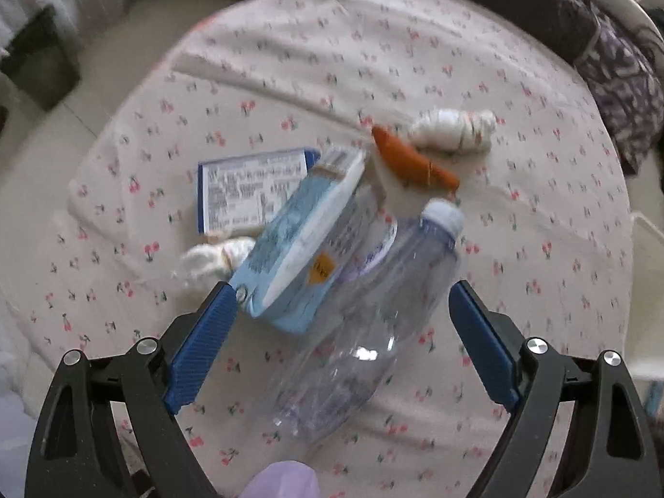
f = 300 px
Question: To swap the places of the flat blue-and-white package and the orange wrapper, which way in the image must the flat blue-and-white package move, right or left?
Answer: right

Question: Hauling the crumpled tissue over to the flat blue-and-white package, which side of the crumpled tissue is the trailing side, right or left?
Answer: right

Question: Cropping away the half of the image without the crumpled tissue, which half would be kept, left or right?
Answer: right

